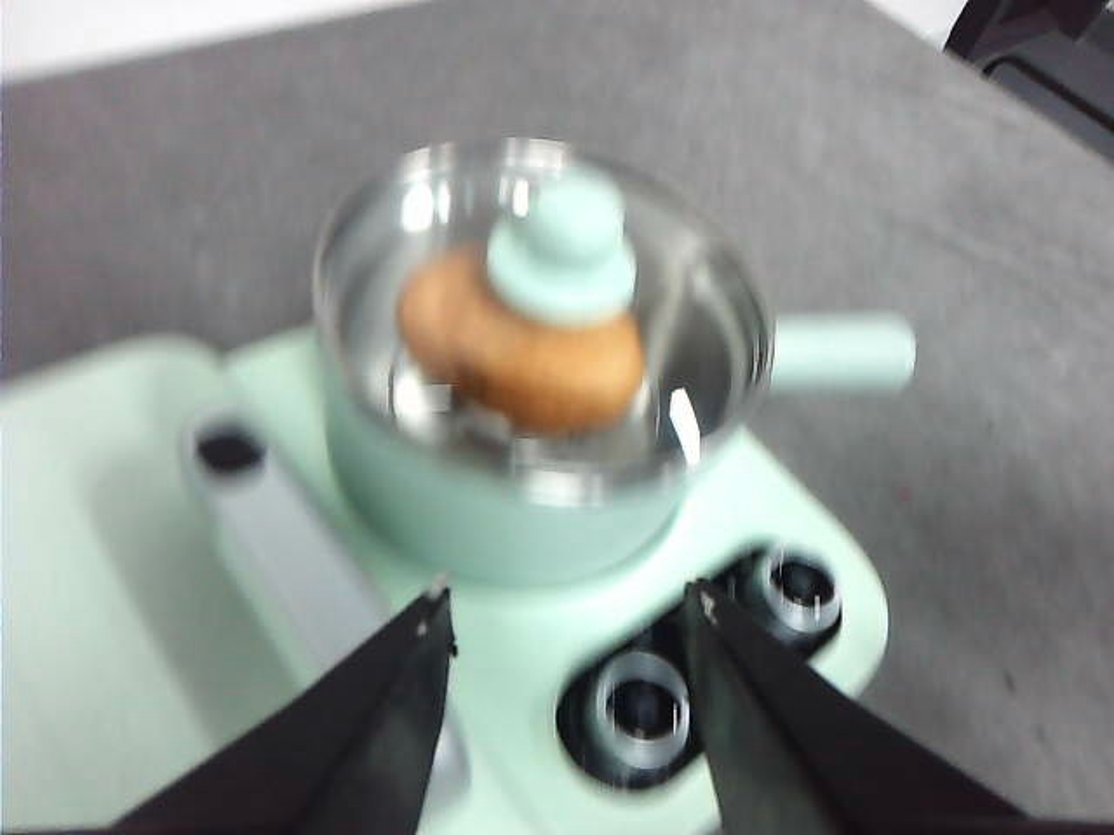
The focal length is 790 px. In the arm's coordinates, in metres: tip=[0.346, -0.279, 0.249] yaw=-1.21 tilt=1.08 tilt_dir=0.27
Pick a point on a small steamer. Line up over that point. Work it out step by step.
Small steamer: at (524, 505)
Going straight down, the gripper lands at: (497, 802)
Gap right in the picture ≈ -0.001 m
Gap up in the picture ≈ 0.069 m
Picture right, in the arm's axes = (cos(yaw), sin(yaw)) = (cos(-1.21), sin(-1.21)) = (0.353, -0.936)
Picture up, in the arm's axes = (-sin(yaw), cos(yaw)) = (0.936, 0.353)
Move = gap right × picture right + gap up × picture up = -0.001 × (0.353, -0.936) + 0.069 × (0.936, 0.353) = (0.064, 0.025) m
New position = tip + move = (0.346, -0.279) + (0.064, 0.025) = (0.410, -0.254) m
Distance to move = √(0.064² + 0.025²) = 0.069 m
Lined up already (within 0.02 m)? 0.069 ≥ 0.02, so no
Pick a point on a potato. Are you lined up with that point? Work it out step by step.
Potato: at (524, 357)
Going straight down, the gripper lands at: (497, 802)
Gap right in the picture ≈ -0.003 m
Gap up in the picture ≈ 0.126 m
Picture right, in the arm's axes = (cos(yaw), sin(yaw)) = (cos(-1.21), sin(-1.21)) = (0.353, -0.936)
Picture up, in the arm's axes = (-sin(yaw), cos(yaw)) = (0.936, 0.353)
Move = gap right × picture right + gap up × picture up = -0.003 × (0.353, -0.936) + 0.126 × (0.936, 0.353) = (0.117, 0.047) m
New position = tip + move = (0.346, -0.279) + (0.117, 0.047) = (0.463, -0.232) m
Distance to move = √(0.117² + 0.047²) = 0.126 m
Lined up (within 0.02 m)? 0.126 ≥ 0.02, so no
